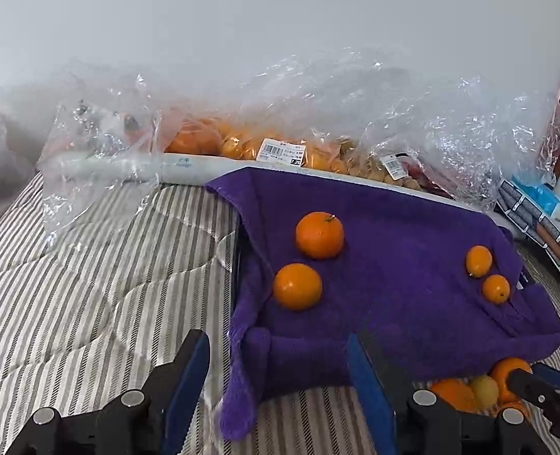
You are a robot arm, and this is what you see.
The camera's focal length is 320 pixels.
the point at (167, 78) vs the point at (57, 246) closest:
The point at (57, 246).
the point at (216, 413) camera distance:
15.7 centimetres.
distant one of the point at (391, 71), the point at (468, 448):
The point at (391, 71).
camera distance difference the point at (361, 152) vs the point at (158, 184):
8.4 centimetres.
est. distance the point at (361, 152) to the point at (468, 448):
39.5 centimetres.
